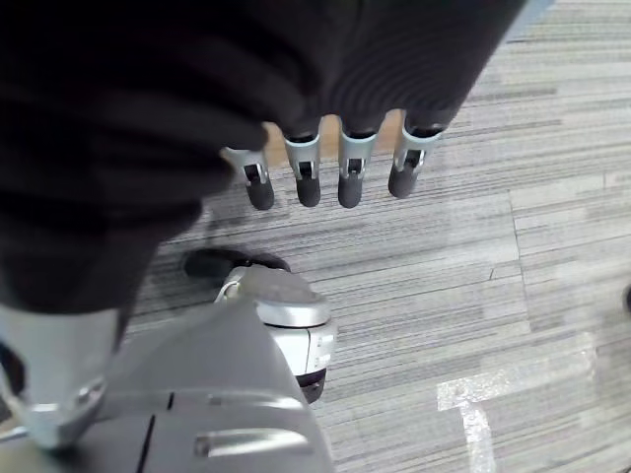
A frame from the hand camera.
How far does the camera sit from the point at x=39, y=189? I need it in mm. The camera is 66 millimeters from the point at x=39, y=189.
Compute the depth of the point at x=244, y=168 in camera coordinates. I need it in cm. About 18 centimeters.
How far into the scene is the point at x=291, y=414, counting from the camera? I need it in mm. Its depth is about 161 millimeters.
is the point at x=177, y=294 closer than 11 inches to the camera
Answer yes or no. No.
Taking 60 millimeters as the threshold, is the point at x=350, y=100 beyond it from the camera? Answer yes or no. Yes.
